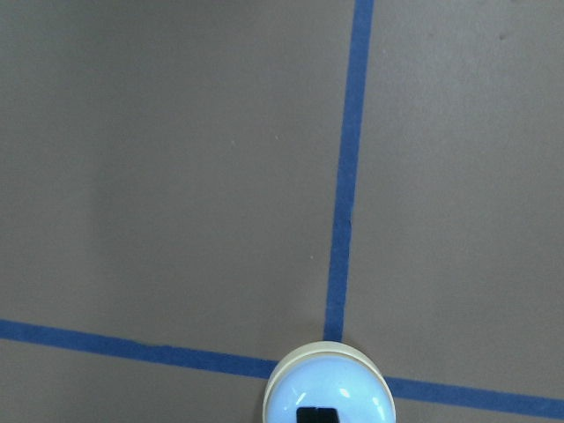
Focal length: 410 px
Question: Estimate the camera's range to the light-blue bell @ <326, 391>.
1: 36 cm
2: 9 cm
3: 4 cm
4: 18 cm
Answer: 4

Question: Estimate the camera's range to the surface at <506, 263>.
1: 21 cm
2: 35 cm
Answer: 1

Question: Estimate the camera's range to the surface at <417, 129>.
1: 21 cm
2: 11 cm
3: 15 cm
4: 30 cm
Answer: 1

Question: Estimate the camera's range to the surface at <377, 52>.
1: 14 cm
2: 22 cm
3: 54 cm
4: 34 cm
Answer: 2

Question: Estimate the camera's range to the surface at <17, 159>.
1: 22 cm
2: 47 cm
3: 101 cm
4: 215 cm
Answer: 1

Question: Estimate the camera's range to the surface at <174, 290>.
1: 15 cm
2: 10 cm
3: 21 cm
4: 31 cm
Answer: 3

